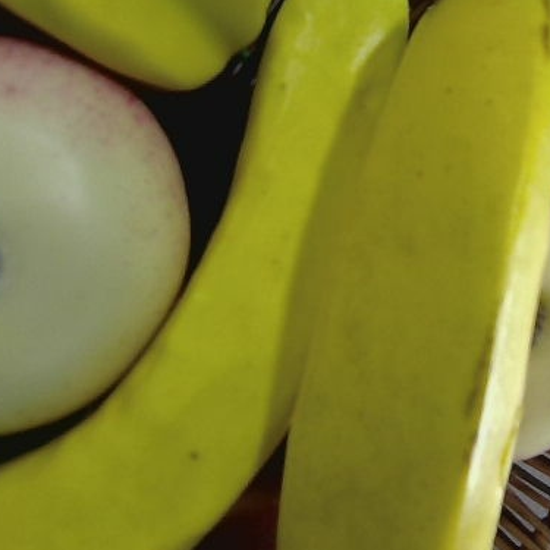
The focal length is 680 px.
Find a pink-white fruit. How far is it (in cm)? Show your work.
Pixel: (27, 210)
Edges: (25, 43), (25, 427)
Apparent span = 427 − 43 = 384 px
True span ≈ 7.2 cm
Depth = focal length × true span ÷ apparent span = 680 × 7.2 ÷ 384 = 12.8 cm
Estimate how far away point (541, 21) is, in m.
0.130
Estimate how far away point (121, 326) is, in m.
0.128
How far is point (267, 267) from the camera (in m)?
0.135
